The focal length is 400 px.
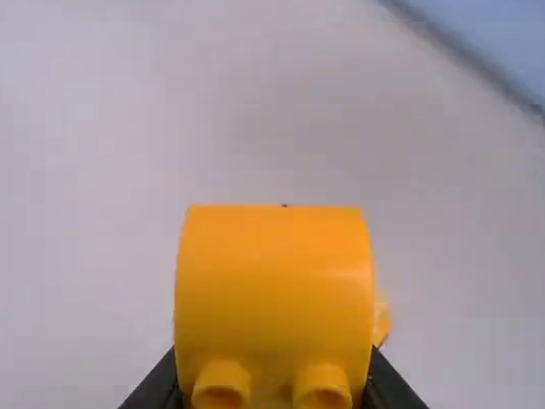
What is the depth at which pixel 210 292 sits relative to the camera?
0.063m

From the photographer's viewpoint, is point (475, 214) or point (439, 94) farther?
point (439, 94)

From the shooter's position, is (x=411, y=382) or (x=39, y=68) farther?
(x=39, y=68)

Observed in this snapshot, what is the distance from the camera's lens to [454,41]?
1.469 feet

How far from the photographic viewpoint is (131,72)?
0.315m

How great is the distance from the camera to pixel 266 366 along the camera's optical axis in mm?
64

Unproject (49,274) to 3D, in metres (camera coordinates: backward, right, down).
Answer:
(-0.234, -0.131, 0.041)

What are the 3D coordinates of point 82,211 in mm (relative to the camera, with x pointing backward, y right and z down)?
(-256, -122, 4)

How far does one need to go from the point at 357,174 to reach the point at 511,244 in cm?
14.4

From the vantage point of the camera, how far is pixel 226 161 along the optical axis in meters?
0.301

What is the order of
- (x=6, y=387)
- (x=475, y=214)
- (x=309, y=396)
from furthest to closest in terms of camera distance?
1. (x=475, y=214)
2. (x=6, y=387)
3. (x=309, y=396)

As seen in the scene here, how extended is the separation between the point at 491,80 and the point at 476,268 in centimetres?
23.3

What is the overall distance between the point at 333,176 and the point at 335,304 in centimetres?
26.3

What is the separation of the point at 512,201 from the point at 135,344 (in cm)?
33.1

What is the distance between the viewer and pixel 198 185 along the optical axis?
28.5 cm

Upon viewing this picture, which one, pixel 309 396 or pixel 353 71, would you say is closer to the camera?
pixel 309 396

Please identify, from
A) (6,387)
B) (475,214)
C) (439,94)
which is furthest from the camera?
(439,94)

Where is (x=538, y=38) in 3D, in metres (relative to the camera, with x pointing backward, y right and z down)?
(-0.487, 0.322, -0.201)

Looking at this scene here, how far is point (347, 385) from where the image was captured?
6.4 cm

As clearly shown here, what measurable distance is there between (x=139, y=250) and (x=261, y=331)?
20.9 centimetres

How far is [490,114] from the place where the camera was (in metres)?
0.408

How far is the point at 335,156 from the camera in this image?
12.98 inches

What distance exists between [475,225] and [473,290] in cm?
5.9
